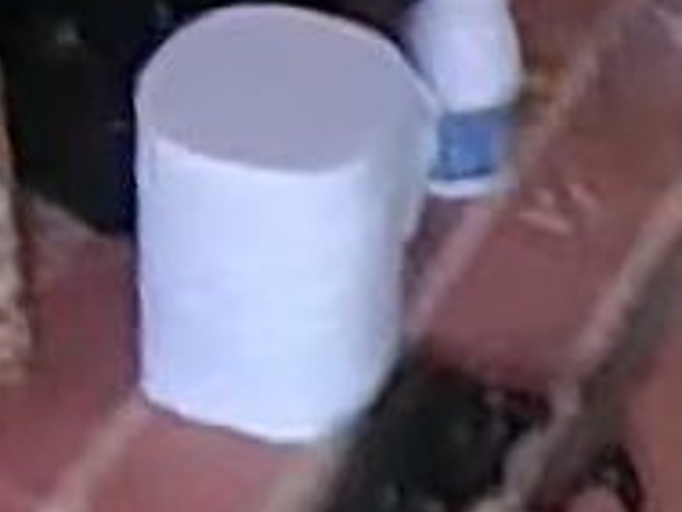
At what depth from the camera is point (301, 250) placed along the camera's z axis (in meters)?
0.731

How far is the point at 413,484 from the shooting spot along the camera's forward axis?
29.39 inches

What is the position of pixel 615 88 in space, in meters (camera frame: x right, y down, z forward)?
(0.115, -0.070, 0.915)

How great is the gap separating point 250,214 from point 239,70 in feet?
0.155

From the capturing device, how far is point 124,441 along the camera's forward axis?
756 millimetres

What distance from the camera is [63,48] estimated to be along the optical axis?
88.2 cm

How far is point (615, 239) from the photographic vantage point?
865mm

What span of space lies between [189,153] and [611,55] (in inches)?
10.98

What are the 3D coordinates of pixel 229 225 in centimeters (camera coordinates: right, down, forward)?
(-3.7, -1.0, 72.4)

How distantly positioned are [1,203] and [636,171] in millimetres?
280

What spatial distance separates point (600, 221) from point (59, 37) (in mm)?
230

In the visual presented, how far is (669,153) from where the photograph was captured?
0.890 m

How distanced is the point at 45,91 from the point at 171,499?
20.5 centimetres

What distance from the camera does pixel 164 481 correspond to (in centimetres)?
75.2

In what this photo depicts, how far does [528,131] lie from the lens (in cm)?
90.4

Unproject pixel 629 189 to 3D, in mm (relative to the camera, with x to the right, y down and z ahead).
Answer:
(117, -27, 880)

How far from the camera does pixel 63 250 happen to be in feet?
2.794
